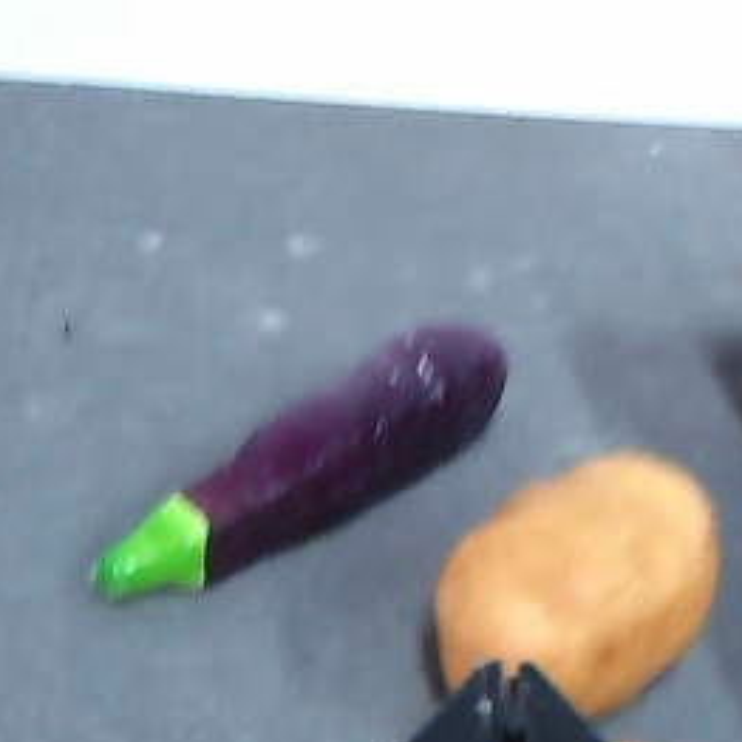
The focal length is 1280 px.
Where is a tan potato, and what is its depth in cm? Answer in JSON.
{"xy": [587, 579], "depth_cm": 32.2}
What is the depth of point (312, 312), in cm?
53.0
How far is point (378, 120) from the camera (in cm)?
72.5
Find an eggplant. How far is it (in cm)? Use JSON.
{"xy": [355, 443], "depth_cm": 40.2}
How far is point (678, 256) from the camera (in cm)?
62.5
